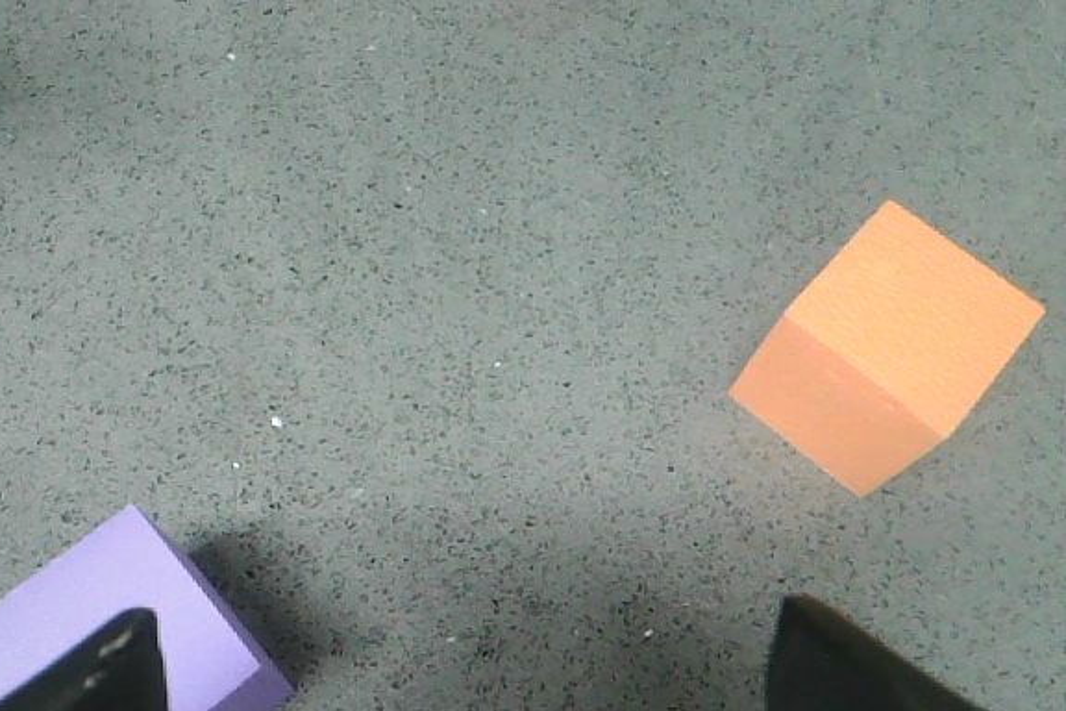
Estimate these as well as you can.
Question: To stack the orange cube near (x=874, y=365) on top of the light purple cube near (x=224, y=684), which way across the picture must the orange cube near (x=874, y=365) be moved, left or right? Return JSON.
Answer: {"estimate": "left"}

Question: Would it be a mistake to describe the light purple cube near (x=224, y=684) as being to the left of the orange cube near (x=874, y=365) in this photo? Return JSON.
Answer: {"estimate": "no"}

